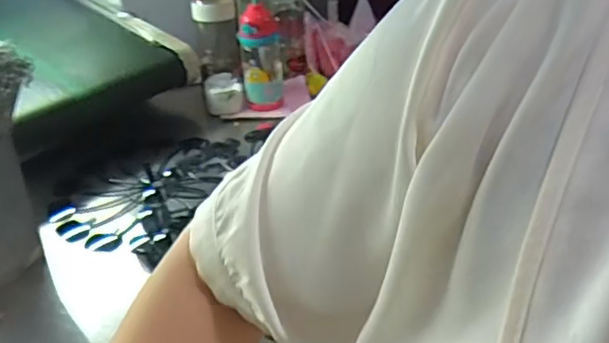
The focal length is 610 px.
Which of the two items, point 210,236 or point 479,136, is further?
point 210,236

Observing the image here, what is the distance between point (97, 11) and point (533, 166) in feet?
4.072

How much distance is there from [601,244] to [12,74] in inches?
26.20

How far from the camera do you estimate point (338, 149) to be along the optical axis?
276 mm

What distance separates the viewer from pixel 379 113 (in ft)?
0.848

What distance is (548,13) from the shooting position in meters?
0.209

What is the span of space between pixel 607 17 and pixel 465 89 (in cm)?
4.9

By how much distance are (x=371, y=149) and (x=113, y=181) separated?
2.639 feet

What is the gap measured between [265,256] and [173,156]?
0.775m

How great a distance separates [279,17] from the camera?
119.4 centimetres

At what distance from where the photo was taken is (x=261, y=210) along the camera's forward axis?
0.309 meters

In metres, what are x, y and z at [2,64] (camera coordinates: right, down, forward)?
(-0.350, -0.124, 0.671)

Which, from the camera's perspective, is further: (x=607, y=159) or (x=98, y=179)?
(x=98, y=179)

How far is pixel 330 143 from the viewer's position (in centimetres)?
28.0

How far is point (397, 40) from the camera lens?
25.4 cm

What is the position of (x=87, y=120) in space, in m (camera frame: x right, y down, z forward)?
(-0.387, -0.091, 1.048)

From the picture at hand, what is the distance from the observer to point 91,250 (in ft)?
2.810

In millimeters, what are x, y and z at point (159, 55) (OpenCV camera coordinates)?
(-288, -230, 1176)

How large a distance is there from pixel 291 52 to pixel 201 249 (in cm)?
90.7

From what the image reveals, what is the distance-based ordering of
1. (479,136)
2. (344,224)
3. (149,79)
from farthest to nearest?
(149,79) > (344,224) > (479,136)

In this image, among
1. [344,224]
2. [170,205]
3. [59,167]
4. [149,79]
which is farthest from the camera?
[149,79]

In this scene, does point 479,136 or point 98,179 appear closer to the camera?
point 479,136

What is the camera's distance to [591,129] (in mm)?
203
